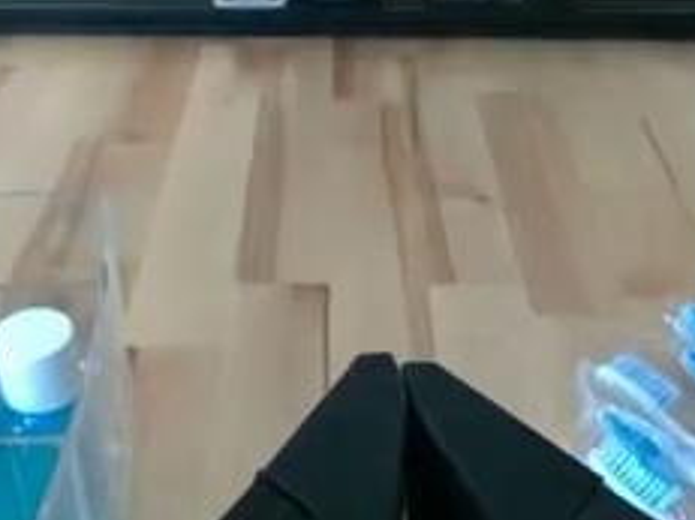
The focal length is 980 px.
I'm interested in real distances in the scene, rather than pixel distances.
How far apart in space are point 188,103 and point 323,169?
4.45 inches

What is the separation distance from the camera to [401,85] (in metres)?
0.609

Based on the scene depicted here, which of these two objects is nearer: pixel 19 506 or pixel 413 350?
pixel 19 506

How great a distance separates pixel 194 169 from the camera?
52.3 centimetres

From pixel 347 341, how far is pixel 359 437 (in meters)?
0.327

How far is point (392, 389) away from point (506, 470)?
0.021m

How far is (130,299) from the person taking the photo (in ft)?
1.416

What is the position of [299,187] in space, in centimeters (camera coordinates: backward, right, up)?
(-51.0, -2.6, 3.8)

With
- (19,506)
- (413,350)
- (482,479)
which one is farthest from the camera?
(413,350)

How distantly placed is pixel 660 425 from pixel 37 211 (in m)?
0.310

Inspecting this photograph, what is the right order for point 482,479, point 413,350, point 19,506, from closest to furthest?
point 482,479 → point 19,506 → point 413,350

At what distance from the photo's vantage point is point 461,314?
1.405 ft

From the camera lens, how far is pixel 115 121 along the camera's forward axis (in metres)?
0.566

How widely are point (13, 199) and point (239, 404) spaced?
0.193 meters

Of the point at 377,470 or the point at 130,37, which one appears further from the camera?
the point at 130,37

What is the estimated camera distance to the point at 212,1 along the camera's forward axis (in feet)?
2.190

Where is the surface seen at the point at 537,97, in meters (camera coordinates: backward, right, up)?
(-0.601, 0.115, 0.100)

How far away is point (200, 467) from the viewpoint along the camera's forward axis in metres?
0.354

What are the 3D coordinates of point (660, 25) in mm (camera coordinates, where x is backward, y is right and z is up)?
(-674, 215, 162)

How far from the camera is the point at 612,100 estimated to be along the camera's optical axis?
0.598 metres

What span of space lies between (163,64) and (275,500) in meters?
0.587

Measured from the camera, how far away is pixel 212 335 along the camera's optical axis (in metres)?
0.413

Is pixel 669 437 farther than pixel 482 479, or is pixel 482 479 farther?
pixel 669 437
